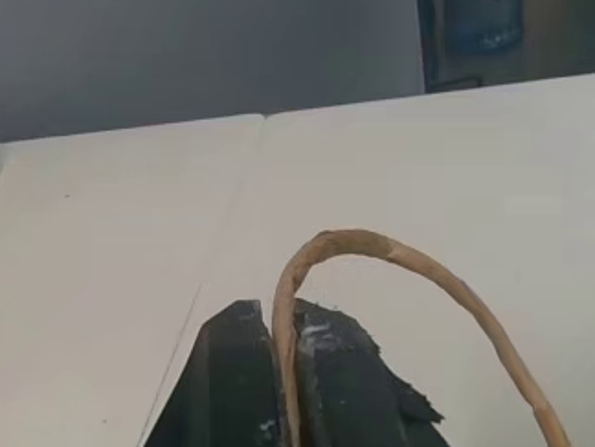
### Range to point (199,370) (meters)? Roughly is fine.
about 0.08m

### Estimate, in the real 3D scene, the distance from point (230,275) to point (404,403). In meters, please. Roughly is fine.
about 0.39m

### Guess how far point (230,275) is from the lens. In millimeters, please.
about 456mm

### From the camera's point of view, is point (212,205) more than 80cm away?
no

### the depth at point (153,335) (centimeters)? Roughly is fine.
about 42cm

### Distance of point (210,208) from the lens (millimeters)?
about 532mm

